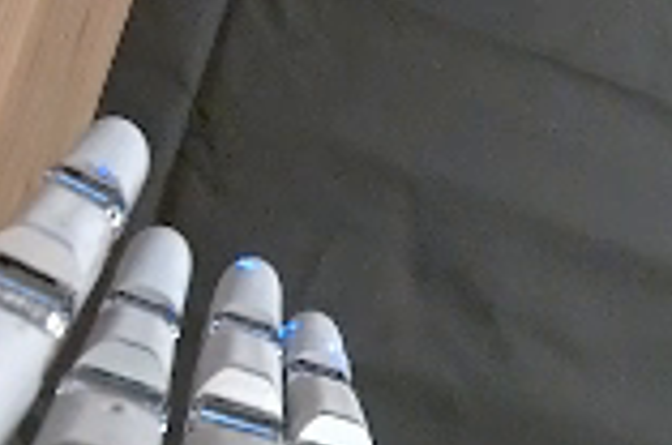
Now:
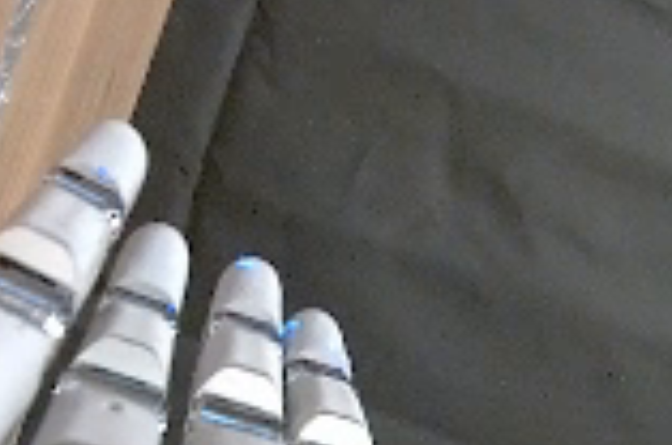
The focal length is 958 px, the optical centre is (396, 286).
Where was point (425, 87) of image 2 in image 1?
[383, 183]
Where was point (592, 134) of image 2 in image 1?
[566, 225]
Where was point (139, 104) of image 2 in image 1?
hidden
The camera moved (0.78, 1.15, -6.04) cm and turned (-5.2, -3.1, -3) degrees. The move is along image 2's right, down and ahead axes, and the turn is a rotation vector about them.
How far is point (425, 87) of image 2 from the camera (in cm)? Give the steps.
Same point in image 1: (383, 183)
Lens distortion: small, but non-square pixels can throw off triangulation
Estimated depth ≈ 60.9 cm
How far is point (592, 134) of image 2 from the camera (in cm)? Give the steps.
Same point in image 1: (566, 225)
Lens distortion: small, but non-square pixels can throw off triangulation
Estimated depth ≈ 62.2 cm
